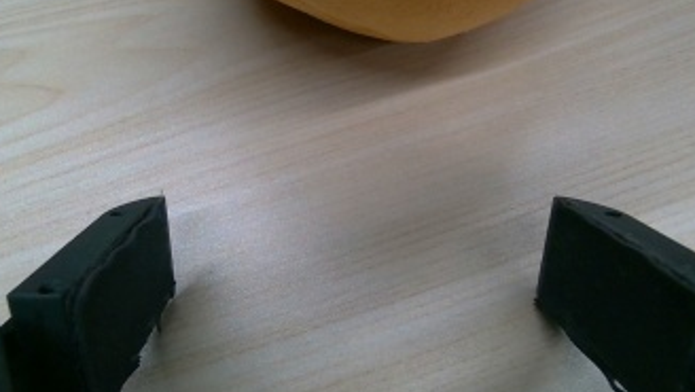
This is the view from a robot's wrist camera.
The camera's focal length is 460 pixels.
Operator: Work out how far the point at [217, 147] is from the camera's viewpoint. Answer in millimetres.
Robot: 122
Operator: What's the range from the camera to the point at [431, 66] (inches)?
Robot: 5.4
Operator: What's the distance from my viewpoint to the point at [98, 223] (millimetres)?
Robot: 78
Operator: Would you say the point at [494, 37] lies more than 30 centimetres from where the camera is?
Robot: no
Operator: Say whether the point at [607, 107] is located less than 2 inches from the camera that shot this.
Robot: no
